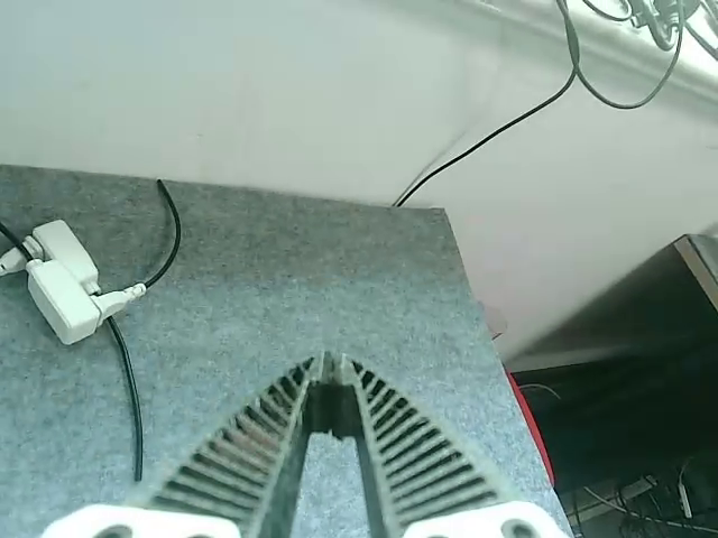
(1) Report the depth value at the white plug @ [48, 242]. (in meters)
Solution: 0.338 meters
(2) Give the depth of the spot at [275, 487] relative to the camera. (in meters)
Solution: 0.087 meters
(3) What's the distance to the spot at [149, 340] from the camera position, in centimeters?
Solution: 36.5 centimeters
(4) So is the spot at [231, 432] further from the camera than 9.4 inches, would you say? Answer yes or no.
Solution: No
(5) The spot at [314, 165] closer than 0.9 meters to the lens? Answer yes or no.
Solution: Yes
